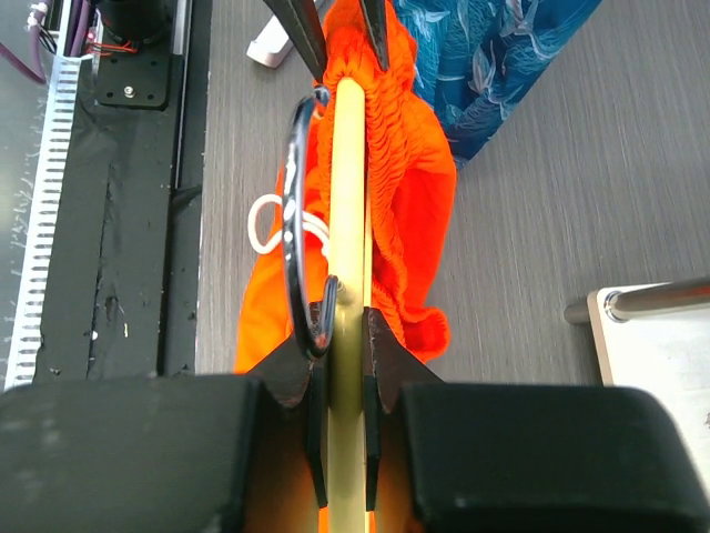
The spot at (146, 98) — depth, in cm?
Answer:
Approx. 45.2 cm
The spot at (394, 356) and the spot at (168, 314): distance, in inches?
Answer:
Approx. 15.0 in
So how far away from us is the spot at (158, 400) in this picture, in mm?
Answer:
Approx. 34 mm
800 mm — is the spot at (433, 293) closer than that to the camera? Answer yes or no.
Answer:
Yes
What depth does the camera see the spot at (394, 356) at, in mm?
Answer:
Approx. 98 mm
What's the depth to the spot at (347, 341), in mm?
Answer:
Approx. 126 mm
